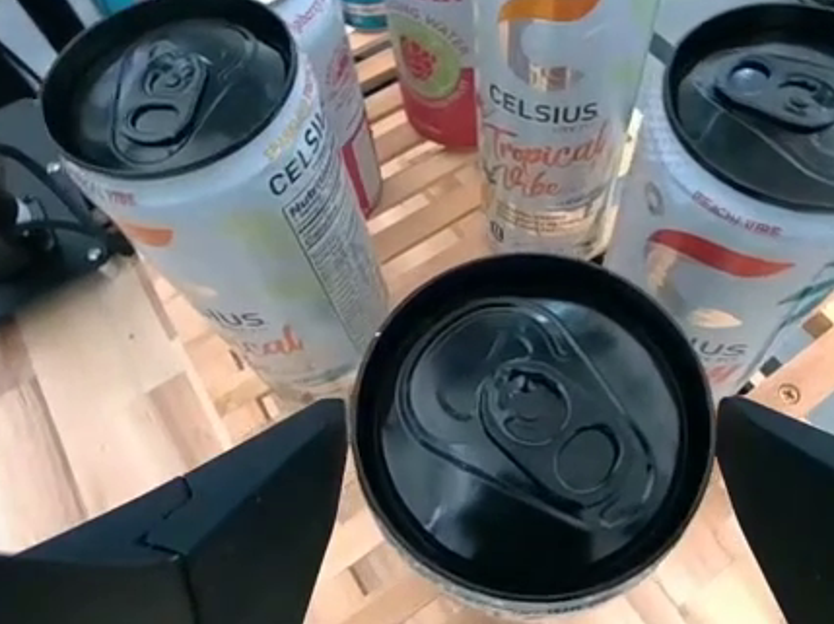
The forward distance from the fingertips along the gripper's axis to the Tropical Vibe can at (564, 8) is 8.7 cm.
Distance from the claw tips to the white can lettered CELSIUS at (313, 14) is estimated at 16.5 cm.
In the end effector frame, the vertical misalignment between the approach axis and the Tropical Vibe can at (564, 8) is 7.3 cm up.
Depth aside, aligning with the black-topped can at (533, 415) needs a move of 0.1 cm to the left and 0.3 cm up.
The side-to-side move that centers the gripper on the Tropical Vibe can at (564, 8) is 1.2 cm to the right.
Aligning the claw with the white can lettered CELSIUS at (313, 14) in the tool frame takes 6.4 cm to the left and 7.5 cm up.
